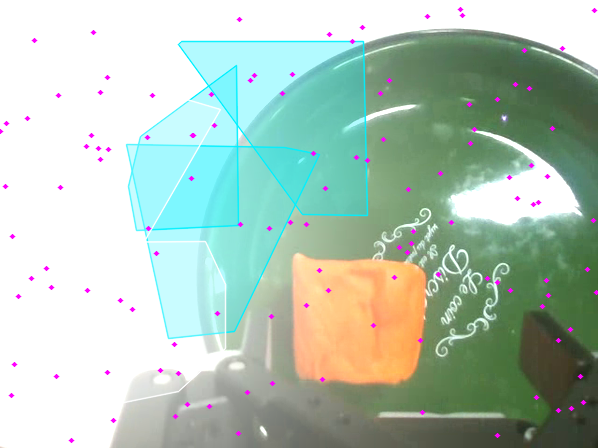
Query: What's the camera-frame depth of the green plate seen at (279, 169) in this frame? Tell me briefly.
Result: 27.1 centimeters or so.
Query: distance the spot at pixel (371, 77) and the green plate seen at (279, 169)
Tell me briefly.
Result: It comes to 6.2 centimeters.
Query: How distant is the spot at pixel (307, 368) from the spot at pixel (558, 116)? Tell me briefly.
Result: About 17.3 centimeters, straight-line.
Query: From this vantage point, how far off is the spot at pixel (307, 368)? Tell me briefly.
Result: Roughly 22.2 centimeters.
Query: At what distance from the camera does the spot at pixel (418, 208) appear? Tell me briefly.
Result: Roughly 27.6 centimeters.
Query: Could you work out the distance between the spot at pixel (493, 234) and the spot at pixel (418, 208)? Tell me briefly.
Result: Best guess: 3.7 centimeters.
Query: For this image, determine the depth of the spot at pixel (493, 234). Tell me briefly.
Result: The depth is 27.1 centimeters.
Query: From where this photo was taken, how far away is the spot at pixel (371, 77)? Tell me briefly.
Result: I'd estimate 27.2 centimeters.
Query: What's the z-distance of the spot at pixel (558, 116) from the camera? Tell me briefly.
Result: It's roughly 27.7 centimeters from the lens.
